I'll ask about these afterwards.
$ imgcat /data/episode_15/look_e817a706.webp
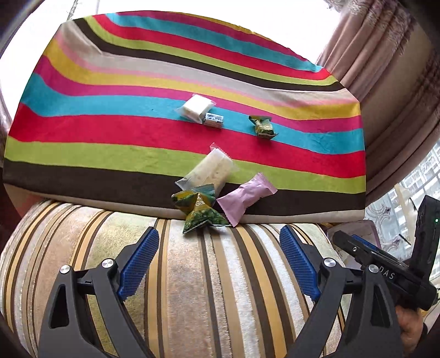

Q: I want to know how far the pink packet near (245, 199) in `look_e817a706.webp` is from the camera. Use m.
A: 0.200 m.
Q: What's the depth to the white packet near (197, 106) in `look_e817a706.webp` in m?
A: 0.271 m.
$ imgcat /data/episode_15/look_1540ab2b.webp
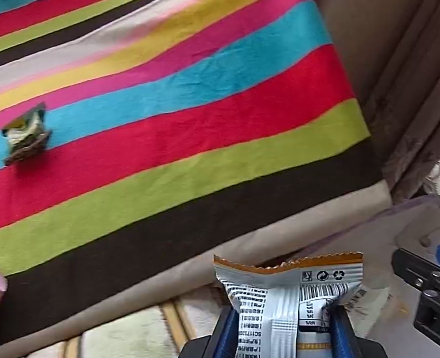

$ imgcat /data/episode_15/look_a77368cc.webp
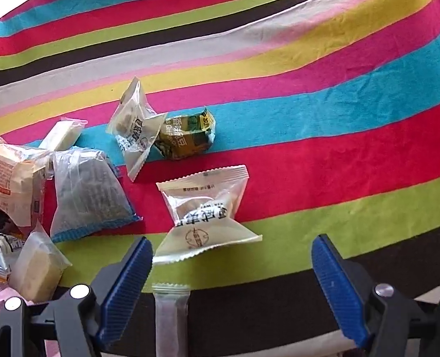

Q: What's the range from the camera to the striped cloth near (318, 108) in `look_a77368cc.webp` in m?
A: 0.237 m.
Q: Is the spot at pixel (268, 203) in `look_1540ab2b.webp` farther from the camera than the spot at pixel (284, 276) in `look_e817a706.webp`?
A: Yep.
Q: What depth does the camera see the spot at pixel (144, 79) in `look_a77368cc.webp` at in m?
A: 0.308 m.
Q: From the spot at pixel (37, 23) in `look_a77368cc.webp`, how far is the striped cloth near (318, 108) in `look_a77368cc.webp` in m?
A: 0.596 m.
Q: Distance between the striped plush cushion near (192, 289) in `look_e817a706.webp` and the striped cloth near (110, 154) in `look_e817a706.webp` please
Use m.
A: 0.196 m.
